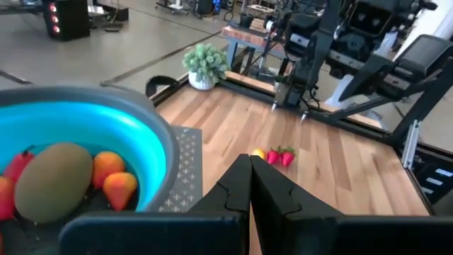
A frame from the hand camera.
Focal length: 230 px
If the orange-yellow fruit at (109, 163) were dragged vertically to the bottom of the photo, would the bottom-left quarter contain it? yes
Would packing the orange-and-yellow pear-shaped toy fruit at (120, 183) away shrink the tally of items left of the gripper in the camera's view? yes
